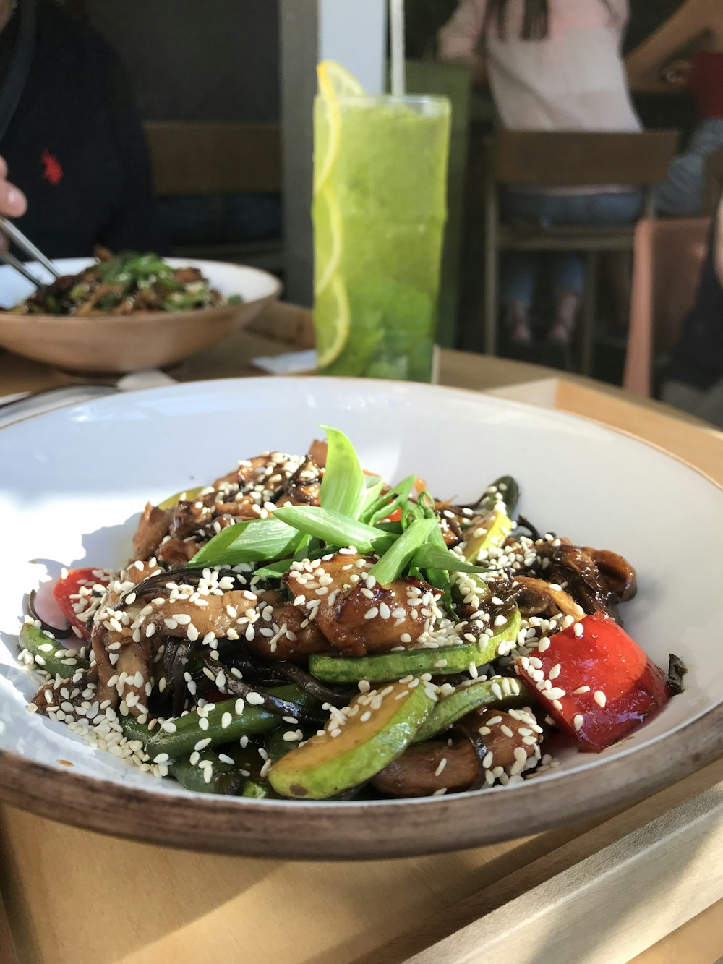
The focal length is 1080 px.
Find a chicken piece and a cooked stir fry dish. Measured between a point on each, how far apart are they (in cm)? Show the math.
Chicken piece: at (464, 758), depth ≈ 28.5 cm
Cooked stir fry dish: at (343, 640), depth ≈ 30.7 cm
Offset across the image ≈ 4.3 cm
Depth offset = 30.7 - 28.5 = 2.2 cm
Straight-line distance = √(offset across the image² + depth offset²) = √(4.3² + 2.2²) = 4.8 cm
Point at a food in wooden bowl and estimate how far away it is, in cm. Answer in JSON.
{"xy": [126, 288], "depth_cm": 62.3}
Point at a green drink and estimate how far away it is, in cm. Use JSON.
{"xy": [379, 232], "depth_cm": 53.4}
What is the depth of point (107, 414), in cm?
42.4
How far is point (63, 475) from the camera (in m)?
0.404
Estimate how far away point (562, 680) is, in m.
0.305
